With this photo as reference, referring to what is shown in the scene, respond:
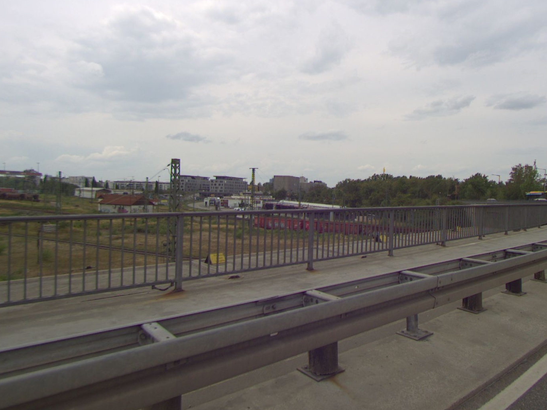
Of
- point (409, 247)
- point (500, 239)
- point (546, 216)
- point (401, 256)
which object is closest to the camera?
point (401, 256)

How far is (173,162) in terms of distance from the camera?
2372 cm

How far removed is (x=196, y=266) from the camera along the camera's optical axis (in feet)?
158

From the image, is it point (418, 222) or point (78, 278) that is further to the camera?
point (78, 278)

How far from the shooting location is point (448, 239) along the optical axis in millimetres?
9793

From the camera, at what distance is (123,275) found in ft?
142

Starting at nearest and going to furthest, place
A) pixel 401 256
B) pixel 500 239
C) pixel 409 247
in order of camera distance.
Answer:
1. pixel 401 256
2. pixel 409 247
3. pixel 500 239

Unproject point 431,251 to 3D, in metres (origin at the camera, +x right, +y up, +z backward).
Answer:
(3.57, -1.01, -8.71)

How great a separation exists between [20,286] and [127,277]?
10.4m

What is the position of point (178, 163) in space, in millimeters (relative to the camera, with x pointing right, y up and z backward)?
(-5555, 2397, -23786)

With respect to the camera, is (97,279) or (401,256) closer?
(401,256)

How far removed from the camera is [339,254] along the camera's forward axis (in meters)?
7.86

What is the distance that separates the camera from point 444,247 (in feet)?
30.3

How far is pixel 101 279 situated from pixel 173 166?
22.6m

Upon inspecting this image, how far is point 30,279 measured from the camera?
119ft

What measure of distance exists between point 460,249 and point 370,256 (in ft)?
8.86

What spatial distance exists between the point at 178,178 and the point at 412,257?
59.6 feet

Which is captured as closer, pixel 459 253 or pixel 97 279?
pixel 459 253

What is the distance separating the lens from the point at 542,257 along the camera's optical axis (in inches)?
218

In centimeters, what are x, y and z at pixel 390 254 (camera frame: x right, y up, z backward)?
(248, -100, -825)

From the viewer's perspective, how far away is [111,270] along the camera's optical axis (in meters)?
45.4

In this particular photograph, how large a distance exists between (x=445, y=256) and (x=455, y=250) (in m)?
0.79

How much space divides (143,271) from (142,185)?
25.9 meters
